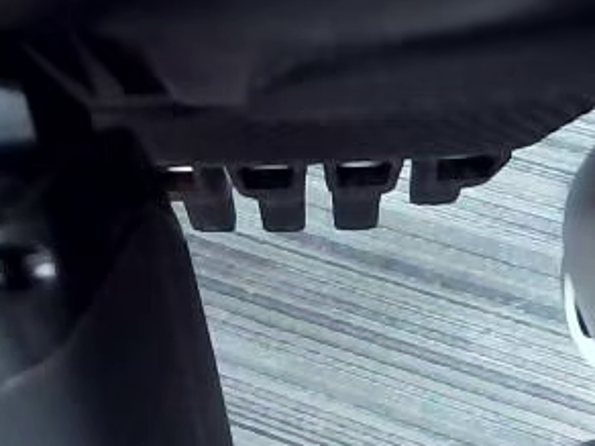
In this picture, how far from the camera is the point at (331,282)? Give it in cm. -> 58.8
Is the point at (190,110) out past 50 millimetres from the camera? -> Yes
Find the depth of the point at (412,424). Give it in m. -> 0.560
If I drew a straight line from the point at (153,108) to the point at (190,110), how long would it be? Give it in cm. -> 0.4
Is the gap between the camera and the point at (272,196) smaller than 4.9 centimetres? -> No
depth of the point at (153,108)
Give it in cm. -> 6.2
